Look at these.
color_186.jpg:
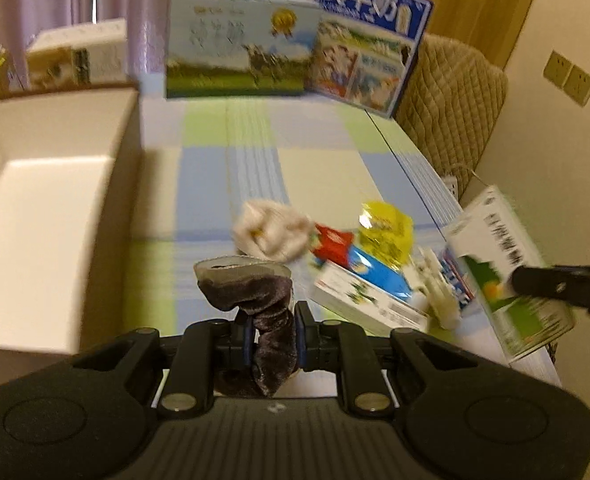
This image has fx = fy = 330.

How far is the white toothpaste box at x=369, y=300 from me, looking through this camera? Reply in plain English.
The camera depth at the white toothpaste box at x=369, y=300 is 32 centimeters.
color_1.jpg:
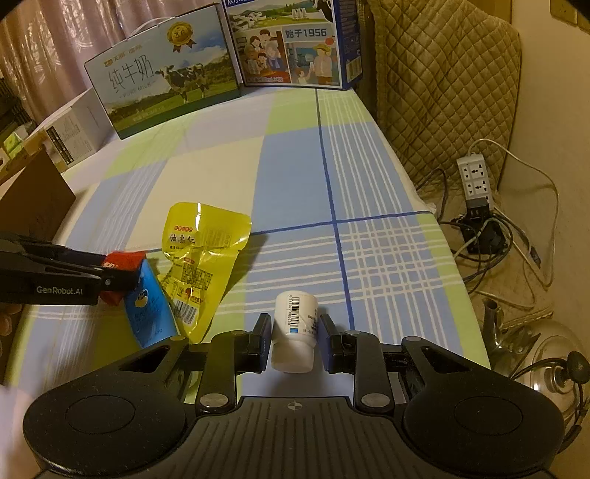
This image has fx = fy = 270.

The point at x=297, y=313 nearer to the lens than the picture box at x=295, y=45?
yes
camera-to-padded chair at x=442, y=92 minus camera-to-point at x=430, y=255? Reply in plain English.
From the camera, the padded chair at x=442, y=92 is more distant than the point at x=430, y=255 by 27 centimeters.
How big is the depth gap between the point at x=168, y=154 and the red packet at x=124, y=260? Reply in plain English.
With the red packet at x=124, y=260 set to zero depth, the point at x=168, y=154 sits at 16 centimeters.
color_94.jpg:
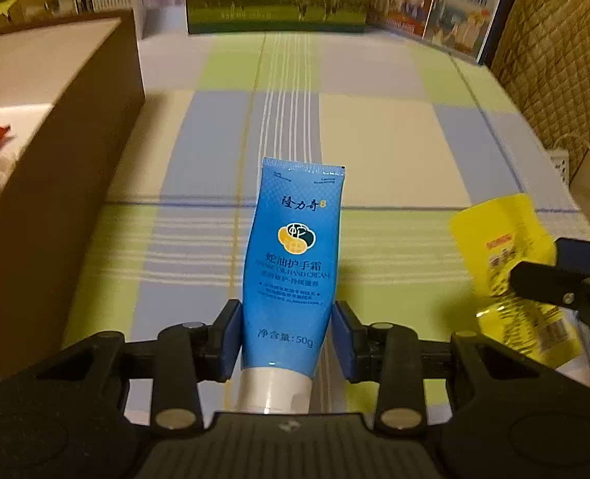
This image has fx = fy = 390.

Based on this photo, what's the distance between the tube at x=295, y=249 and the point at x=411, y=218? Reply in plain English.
The straight-line distance between the tube at x=295, y=249 and the point at x=411, y=218 is 20 centimeters.
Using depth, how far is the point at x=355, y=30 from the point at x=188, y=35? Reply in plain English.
The point at x=355, y=30 and the point at x=188, y=35 sit about 26 centimeters from each other.
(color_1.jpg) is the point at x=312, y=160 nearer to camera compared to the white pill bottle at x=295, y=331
no
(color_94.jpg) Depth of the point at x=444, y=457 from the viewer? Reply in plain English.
In camera coordinates, the point at x=444, y=457 has a depth of 5 centimeters.
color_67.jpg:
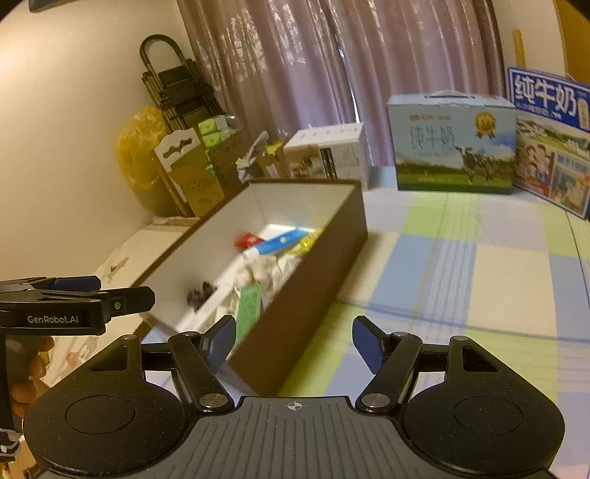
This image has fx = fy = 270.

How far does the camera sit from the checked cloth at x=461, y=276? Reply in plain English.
The range from the camera to the checked cloth at x=461, y=276 is 36 centimeters.
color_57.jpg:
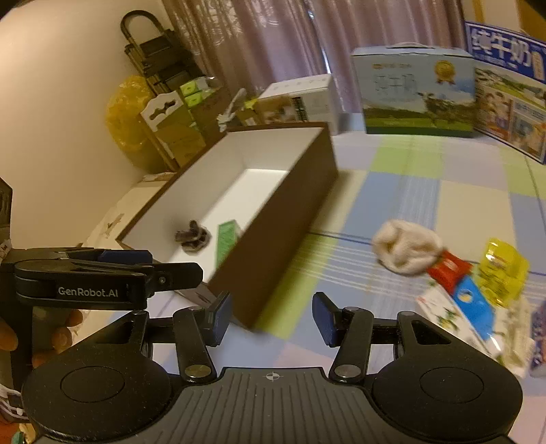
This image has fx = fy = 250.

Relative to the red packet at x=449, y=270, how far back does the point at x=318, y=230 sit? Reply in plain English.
The distance from the camera to the point at x=318, y=230 minus the distance to the red packet at x=449, y=270 comes out to 16 centimeters.
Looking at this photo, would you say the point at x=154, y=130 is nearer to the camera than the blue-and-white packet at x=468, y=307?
no
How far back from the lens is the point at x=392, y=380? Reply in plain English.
The depth of the point at x=392, y=380 is 5 centimeters.
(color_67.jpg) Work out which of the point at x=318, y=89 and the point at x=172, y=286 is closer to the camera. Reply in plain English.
Comparing the point at x=318, y=89 and the point at x=172, y=286, the smaller distance from the camera belongs to the point at x=172, y=286.
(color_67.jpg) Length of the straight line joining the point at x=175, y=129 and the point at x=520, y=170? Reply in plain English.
distance from the point at x=175, y=129 to the point at x=520, y=170 is roughly 179 centimeters
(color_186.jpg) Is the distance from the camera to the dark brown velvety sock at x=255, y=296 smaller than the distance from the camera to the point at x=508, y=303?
yes
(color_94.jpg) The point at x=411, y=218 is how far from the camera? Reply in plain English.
From where the picture was taken, the point at x=411, y=218 is about 33 centimeters away.
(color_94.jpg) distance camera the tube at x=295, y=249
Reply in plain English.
The picture puts the tube at x=295, y=249 at a depth of 16 centimeters.
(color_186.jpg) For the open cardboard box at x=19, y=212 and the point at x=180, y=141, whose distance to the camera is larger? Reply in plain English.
As for the open cardboard box at x=19, y=212 and the point at x=180, y=141, the farther away is the point at x=180, y=141.
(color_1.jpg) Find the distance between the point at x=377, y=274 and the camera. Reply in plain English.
The z-distance from the camera to the point at x=377, y=274 is 20 centimeters.
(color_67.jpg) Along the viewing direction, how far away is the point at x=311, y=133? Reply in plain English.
The point at x=311, y=133 appears at a camera distance of 64 centimeters.
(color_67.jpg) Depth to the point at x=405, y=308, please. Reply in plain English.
In camera coordinates, the point at x=405, y=308 has a depth of 36 centimeters.
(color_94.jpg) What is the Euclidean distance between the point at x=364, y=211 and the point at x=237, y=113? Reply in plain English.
Straight-line distance, the point at x=364, y=211 to the point at x=237, y=113: 18 centimeters.
